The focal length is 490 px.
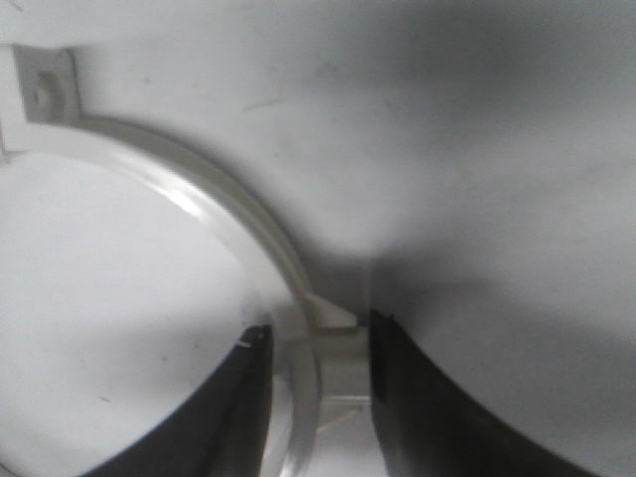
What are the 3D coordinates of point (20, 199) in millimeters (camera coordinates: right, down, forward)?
(-79, -7, 132)

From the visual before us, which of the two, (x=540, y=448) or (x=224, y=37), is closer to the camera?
(x=540, y=448)

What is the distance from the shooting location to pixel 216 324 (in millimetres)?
135

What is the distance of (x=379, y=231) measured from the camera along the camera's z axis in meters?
0.125

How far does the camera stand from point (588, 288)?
12.4 cm

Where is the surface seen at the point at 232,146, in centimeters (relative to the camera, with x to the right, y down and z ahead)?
(-2.1, -2.0, 12.3)

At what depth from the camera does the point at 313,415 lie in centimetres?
11.6

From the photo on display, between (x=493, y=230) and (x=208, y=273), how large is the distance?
75 mm

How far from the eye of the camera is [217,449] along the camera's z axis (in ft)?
0.221

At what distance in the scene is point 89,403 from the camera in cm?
14.4

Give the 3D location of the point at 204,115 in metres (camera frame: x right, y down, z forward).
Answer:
(-0.028, -0.028, 0.122)

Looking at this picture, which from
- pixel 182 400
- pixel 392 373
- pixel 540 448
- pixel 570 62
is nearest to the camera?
pixel 540 448

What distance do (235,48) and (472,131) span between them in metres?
0.060

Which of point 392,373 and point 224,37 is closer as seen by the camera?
point 392,373

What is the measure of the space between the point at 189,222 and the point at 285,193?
1.06 inches

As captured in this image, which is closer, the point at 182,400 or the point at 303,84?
the point at 303,84

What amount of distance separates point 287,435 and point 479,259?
65 mm

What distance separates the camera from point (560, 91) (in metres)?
0.114

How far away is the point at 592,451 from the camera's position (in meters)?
0.134

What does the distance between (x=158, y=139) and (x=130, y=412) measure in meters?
0.081

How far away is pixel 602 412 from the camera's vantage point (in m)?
0.132

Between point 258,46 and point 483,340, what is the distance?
94mm

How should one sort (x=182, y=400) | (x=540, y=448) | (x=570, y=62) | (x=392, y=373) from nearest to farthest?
(x=540, y=448) → (x=392, y=373) → (x=570, y=62) → (x=182, y=400)
